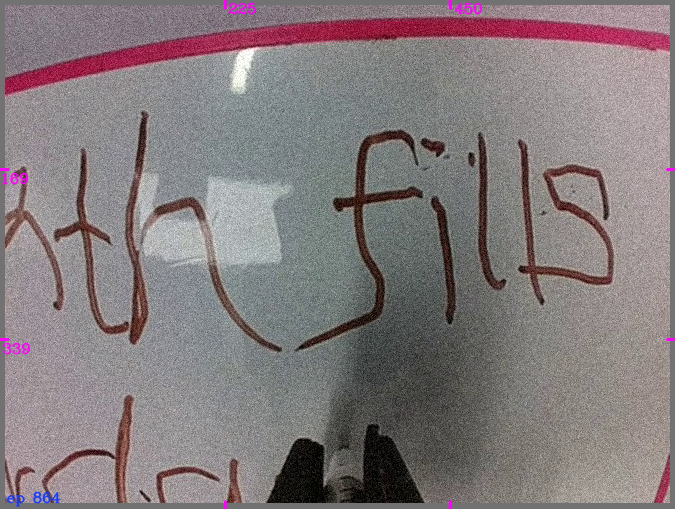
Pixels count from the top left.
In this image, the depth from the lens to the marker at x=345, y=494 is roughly 7.8 centimeters.
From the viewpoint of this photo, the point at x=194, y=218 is 12.6 centimeters away.
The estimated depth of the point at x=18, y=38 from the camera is 48.7 centimeters.
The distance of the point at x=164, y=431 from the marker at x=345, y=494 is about 8.8 centimeters.
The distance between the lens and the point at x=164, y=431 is 14.1 centimeters.
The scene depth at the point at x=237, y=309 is 13.1 centimeters.
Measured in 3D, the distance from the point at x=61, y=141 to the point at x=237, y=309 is 7.5 centimeters.
